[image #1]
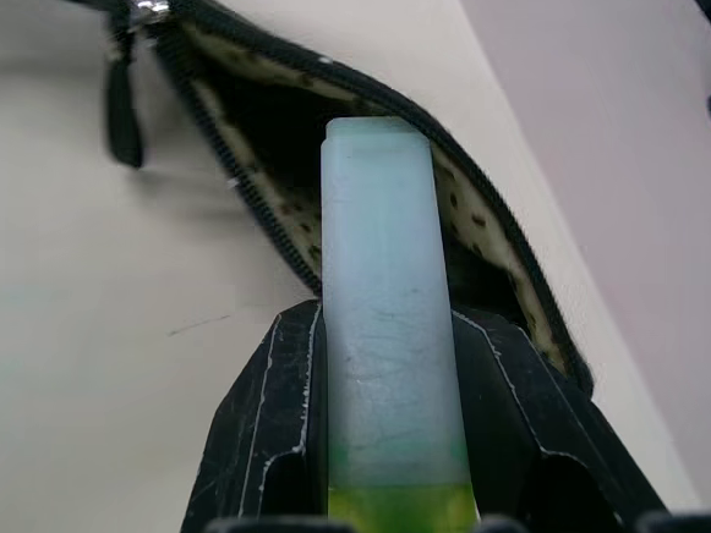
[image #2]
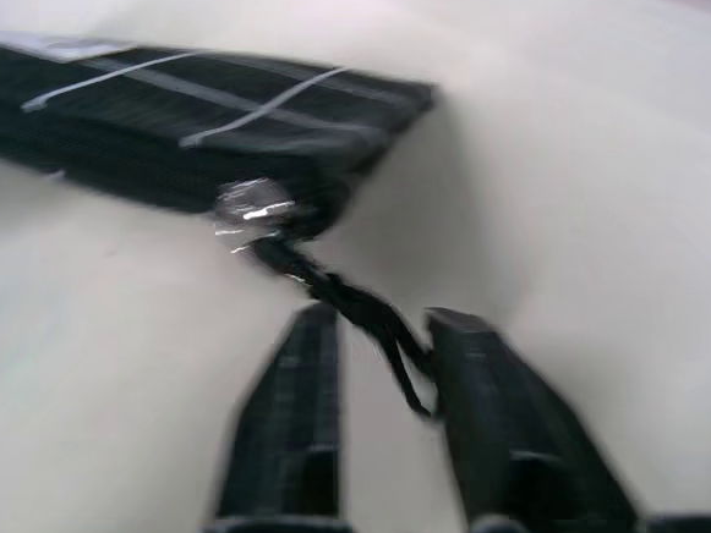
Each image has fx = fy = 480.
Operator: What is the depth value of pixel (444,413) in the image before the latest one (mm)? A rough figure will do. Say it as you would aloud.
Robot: eighty millimetres
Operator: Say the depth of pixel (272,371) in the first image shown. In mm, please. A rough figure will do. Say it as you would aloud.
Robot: sixty-nine millimetres
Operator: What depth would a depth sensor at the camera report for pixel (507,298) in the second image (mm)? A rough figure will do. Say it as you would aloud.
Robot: one hundred fifty-six millimetres
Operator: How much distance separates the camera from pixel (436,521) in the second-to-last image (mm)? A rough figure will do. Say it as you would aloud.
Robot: seventy-four millimetres
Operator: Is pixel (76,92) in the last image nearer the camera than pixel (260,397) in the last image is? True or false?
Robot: false
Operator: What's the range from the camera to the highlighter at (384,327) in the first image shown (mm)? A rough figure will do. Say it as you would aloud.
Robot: eighty-six millimetres
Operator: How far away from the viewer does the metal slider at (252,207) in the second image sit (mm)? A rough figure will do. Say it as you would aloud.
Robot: one hundred seven millimetres
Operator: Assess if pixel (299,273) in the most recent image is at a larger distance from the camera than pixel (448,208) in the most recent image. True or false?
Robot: false
